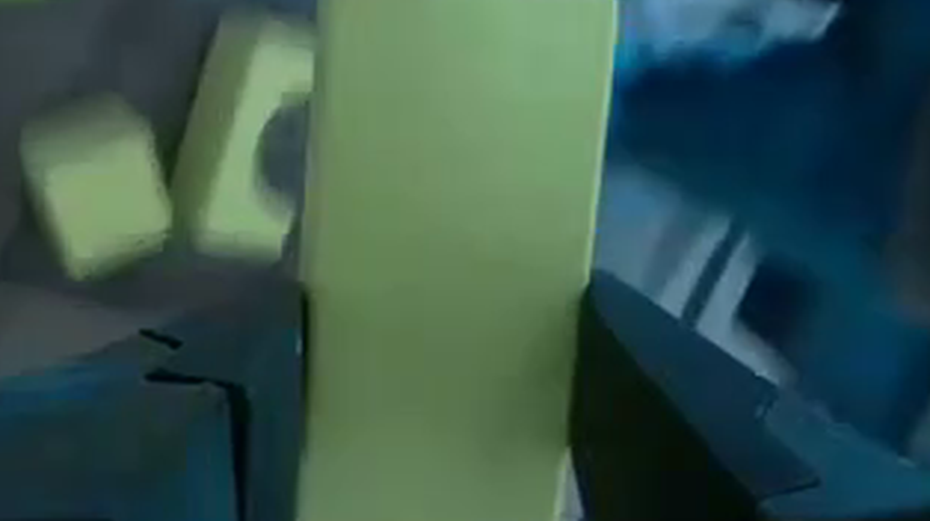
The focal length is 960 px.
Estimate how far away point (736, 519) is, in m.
0.064
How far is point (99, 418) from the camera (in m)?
0.065
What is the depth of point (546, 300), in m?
0.097
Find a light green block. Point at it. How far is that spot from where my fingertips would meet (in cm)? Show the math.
Where the fingertips would meet: at (427, 329), depth ~ 11.0 cm
Light green block: at (463, 60), depth ~ 9.7 cm
Ahead = object depth - fingertip depth = 9.7 - 11.0 = -1.3 cm
Right of the fingertips ~ 0.3 cm
Down from the fingertips ~ -2.9 cm
Distance = sqrt(ahead**2 + right**2 + down**2) = sqrt((-1.3)**2 + 0.3**2 + (-2.9)**2) = 3.2 cm
